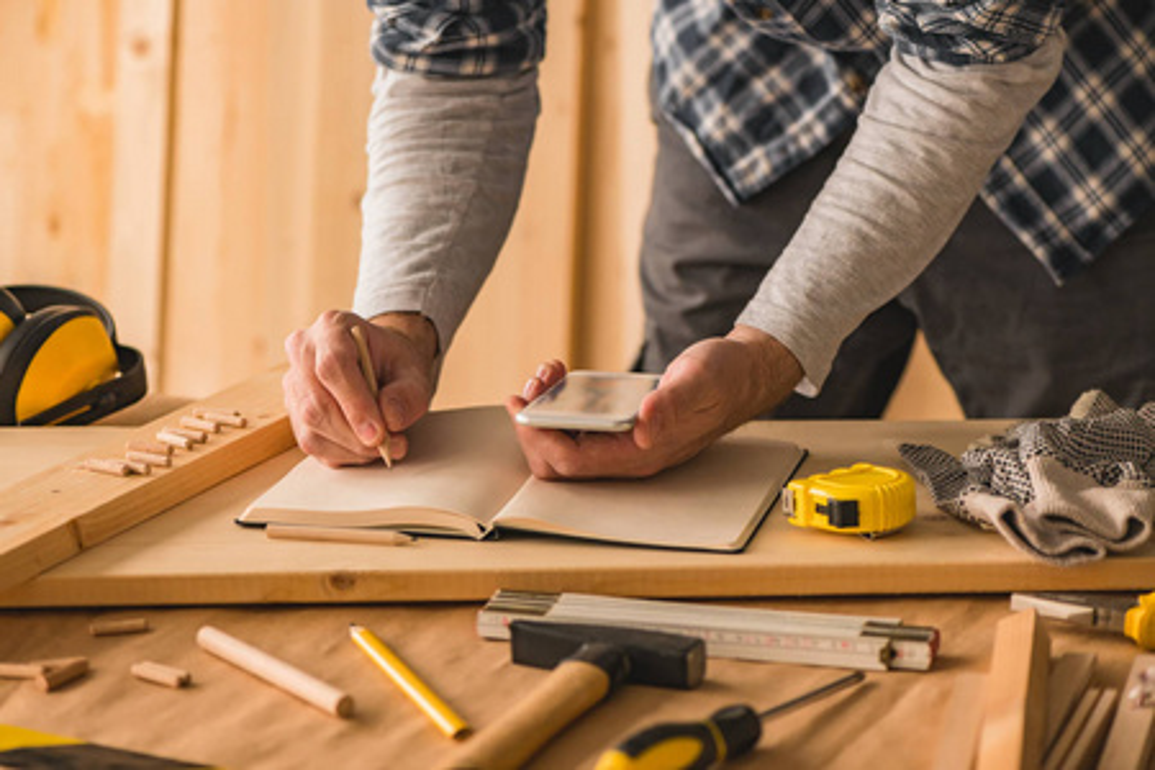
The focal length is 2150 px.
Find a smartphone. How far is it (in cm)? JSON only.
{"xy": [589, 401], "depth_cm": 149.1}
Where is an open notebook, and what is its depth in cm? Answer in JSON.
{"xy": [501, 488], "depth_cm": 147.1}
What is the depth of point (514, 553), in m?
1.363
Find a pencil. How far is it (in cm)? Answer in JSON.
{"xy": [337, 535], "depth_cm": 139.0}
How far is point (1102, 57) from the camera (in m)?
1.795
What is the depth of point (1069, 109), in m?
1.810
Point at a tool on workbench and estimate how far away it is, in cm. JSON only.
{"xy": [730, 627], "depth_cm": 125.5}
